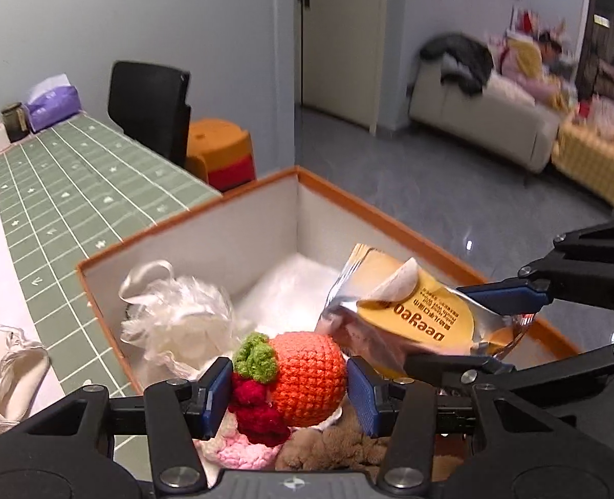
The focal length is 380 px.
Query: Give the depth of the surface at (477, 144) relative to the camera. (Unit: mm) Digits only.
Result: 2159
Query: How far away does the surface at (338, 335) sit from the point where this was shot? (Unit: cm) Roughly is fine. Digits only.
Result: 20
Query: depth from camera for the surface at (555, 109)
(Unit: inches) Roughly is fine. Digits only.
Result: 84
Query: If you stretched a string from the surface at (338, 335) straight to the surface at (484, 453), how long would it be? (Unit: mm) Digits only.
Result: 137
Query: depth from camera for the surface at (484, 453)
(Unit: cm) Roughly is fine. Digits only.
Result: 6
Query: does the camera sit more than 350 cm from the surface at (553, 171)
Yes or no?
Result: No.
